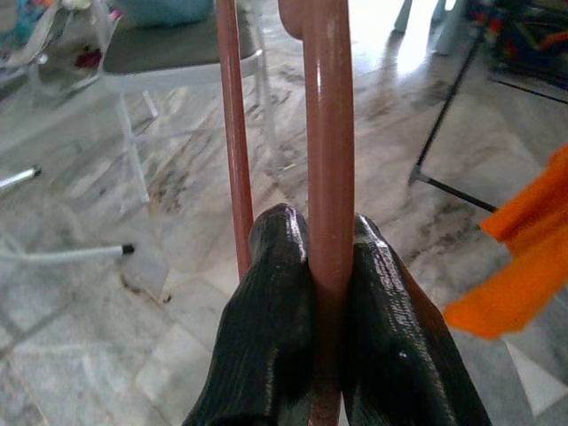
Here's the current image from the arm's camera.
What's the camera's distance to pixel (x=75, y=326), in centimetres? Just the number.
83.6
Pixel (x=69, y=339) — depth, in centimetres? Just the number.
81.8
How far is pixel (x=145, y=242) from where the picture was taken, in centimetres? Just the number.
96.3
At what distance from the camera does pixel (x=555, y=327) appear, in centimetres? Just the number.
79.9
